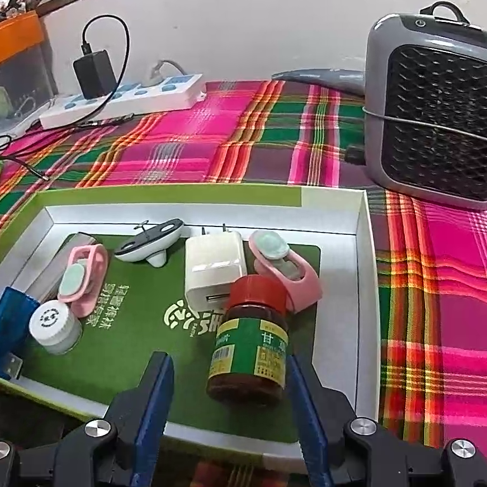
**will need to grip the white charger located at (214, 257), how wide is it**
3.2 centimetres.

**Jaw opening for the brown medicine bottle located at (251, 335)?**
2.9 centimetres.

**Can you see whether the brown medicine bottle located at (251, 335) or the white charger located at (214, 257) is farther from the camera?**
The white charger.

